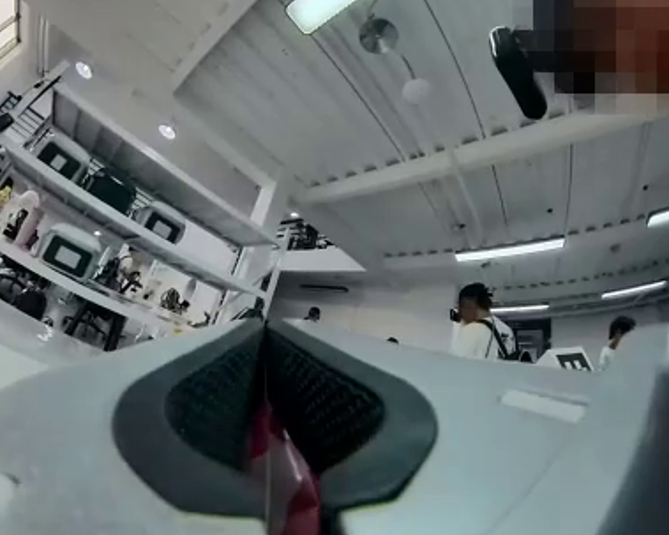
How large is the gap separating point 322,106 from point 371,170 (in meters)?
0.920

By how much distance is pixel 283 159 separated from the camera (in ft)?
8.958

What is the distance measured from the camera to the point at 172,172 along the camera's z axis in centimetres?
133.9

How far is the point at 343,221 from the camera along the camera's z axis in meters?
3.792

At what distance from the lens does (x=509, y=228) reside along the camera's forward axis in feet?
10.849

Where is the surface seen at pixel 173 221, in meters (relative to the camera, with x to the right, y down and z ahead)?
(-1.036, -0.260, 1.509)

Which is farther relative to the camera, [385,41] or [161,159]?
[161,159]

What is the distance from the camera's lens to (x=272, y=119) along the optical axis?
2163 mm

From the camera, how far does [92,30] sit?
995 millimetres

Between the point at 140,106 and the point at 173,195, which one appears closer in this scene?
the point at 173,195

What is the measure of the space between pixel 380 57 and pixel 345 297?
16.498 feet

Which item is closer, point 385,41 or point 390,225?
point 385,41

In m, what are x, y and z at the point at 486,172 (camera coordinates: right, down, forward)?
(1.522, -0.833, 2.451)

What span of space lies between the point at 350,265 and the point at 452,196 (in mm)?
2597

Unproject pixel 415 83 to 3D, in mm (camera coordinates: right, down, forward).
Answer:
(553, -1056, 1381)

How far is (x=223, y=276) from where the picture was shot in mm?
1675

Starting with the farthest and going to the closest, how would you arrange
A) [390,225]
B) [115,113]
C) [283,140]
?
1. [115,113]
2. [390,225]
3. [283,140]

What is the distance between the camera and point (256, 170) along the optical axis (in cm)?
254.6

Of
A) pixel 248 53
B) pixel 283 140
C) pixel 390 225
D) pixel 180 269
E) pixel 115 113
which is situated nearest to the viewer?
pixel 248 53

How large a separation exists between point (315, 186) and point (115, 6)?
2.797 metres

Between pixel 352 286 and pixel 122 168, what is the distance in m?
5.144

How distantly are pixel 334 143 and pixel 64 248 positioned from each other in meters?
2.324

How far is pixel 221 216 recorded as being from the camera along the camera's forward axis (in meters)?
1.817
